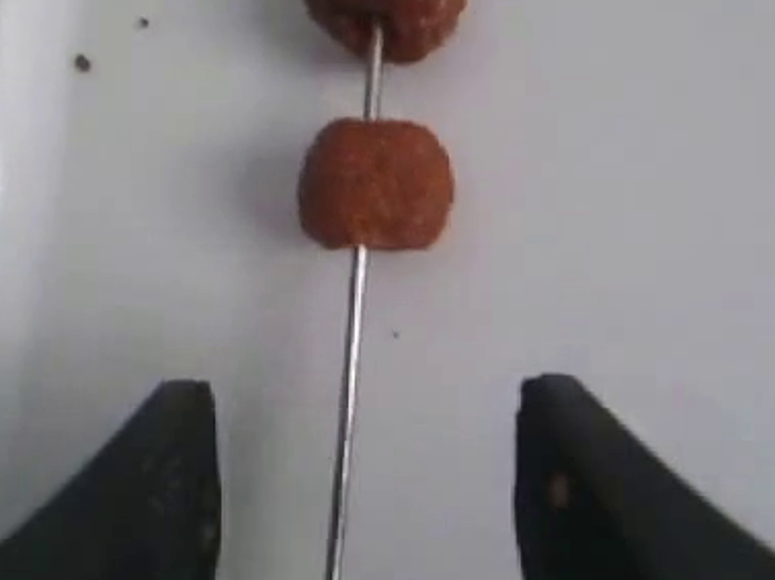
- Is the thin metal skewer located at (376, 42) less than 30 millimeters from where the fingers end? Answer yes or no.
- No
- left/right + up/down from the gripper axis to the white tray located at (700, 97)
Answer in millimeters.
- Right by 55 millimeters, up by 27 millimeters
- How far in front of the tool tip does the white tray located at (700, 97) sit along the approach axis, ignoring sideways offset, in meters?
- Around 0.057 meters
